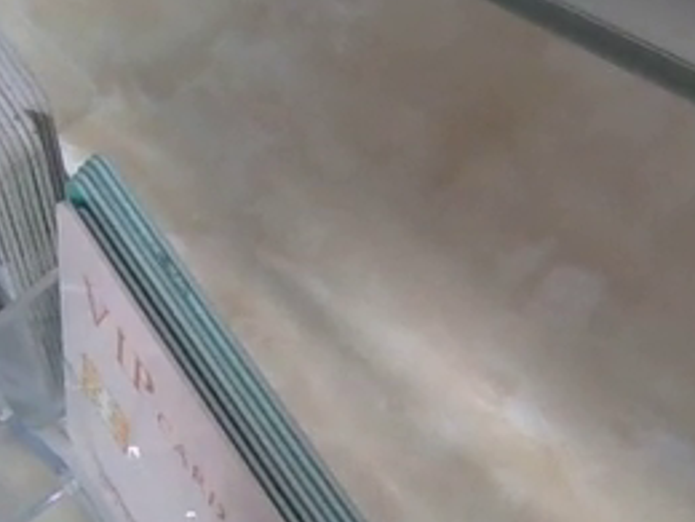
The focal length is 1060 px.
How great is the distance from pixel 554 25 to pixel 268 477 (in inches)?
6.39

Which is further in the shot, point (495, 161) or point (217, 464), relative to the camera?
point (495, 161)

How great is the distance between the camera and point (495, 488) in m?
0.212

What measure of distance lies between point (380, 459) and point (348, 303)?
0.116 feet

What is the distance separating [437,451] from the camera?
218mm

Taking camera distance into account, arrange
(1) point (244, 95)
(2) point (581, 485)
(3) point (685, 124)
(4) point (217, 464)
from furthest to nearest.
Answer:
(1) point (244, 95) → (3) point (685, 124) → (2) point (581, 485) → (4) point (217, 464)

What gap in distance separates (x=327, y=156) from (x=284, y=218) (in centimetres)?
1.8

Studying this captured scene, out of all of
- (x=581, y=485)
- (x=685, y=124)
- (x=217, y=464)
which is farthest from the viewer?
(x=685, y=124)

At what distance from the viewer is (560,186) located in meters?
0.231

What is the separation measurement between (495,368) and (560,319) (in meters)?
0.017

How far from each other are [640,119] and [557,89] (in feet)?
0.068

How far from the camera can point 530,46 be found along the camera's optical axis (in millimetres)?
245

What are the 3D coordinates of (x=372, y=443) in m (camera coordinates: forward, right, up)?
(0.222, 0.006, -0.038)

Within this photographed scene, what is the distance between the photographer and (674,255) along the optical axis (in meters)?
0.218

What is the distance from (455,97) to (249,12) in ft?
0.195

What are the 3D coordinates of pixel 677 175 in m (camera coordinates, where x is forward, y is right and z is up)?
(0.224, 0.073, 0.019)

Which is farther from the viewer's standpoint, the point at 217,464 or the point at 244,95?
the point at 244,95

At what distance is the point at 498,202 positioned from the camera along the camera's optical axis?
234mm

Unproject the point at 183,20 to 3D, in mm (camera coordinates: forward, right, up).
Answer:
(274, -40, 60)

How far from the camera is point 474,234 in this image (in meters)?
0.233

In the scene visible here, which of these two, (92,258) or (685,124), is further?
(685,124)

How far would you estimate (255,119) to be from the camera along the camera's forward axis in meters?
0.258

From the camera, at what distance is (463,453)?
21.6 cm
